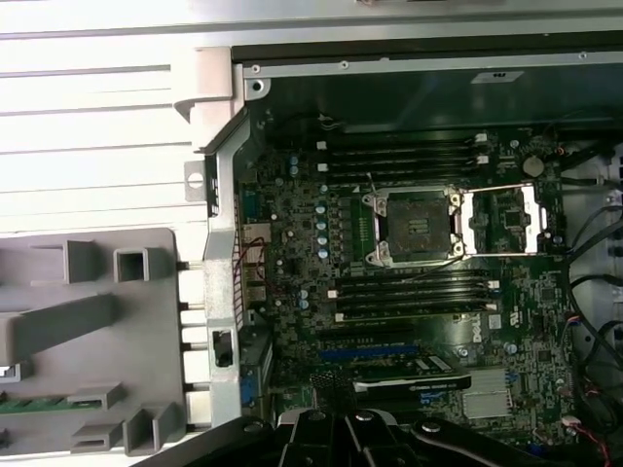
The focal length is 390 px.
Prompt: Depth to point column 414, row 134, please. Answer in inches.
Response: approx. 14.4 inches

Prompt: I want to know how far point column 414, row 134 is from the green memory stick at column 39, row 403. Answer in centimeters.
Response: approx. 43.0 centimeters

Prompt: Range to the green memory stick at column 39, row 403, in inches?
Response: approx. 13.9 inches

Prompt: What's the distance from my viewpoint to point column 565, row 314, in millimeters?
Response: approx. 365 millimeters

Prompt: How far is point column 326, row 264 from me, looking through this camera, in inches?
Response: approx. 14.2 inches

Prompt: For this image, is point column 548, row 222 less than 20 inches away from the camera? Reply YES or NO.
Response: YES

